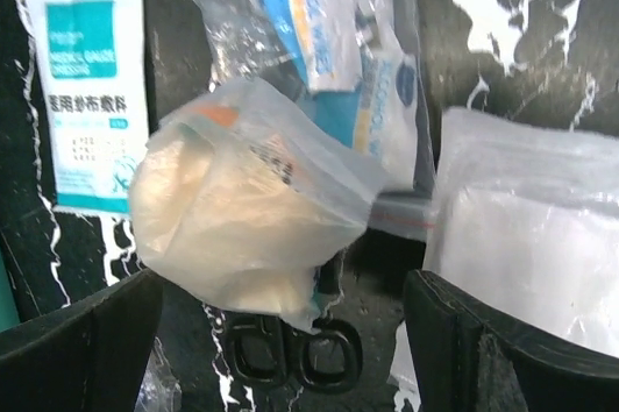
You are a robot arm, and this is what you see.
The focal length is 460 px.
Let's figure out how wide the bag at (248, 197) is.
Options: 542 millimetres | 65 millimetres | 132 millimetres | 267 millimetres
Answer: 65 millimetres
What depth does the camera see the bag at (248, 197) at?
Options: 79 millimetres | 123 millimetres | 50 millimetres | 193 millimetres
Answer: 123 millimetres
